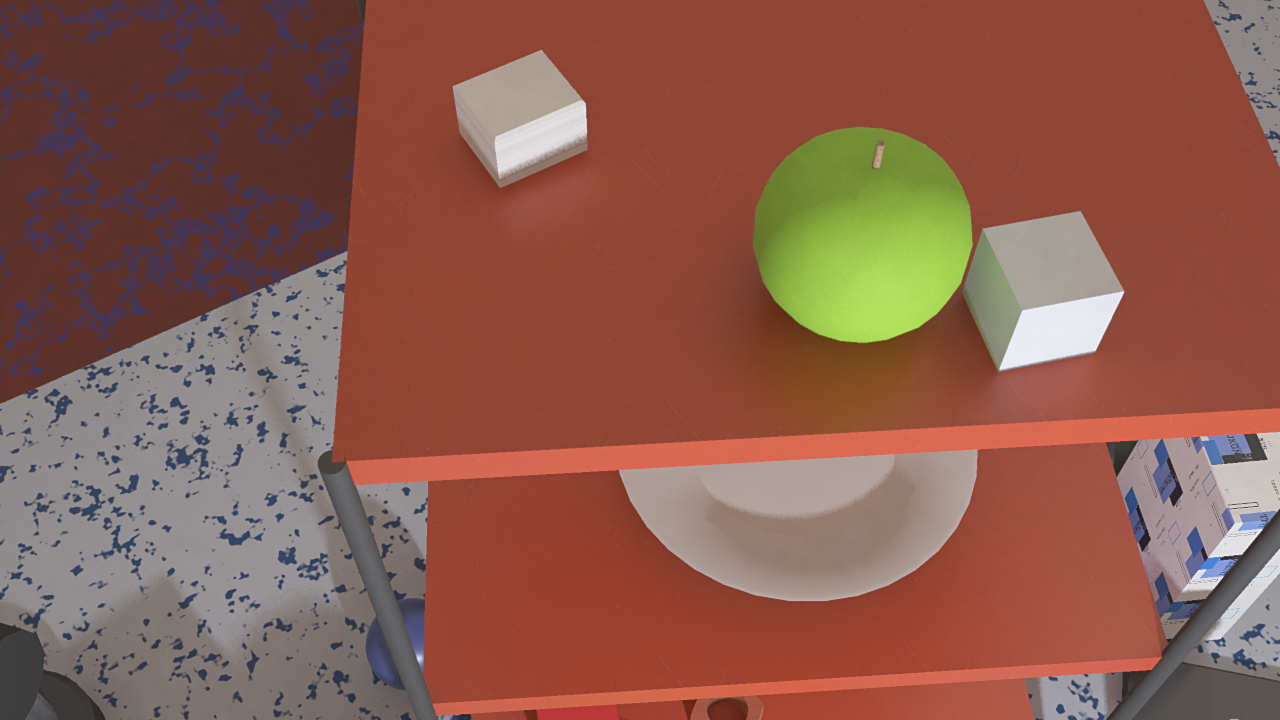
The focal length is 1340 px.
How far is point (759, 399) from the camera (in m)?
0.439
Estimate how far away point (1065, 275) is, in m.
0.425
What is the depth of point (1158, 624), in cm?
62.4
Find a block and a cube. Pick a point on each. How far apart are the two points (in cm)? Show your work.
Block: at (521, 118), depth ≈ 47.5 cm
Cube: at (1041, 291), depth ≈ 42.1 cm
Gap across the image ≈ 18.0 cm
Depth gap = 47.5 − 42.1 = 5.4 cm
Straight-line distance = √(gap across the image² + depth gap²) = √(18.0² + 5.4²) = 18.8 cm
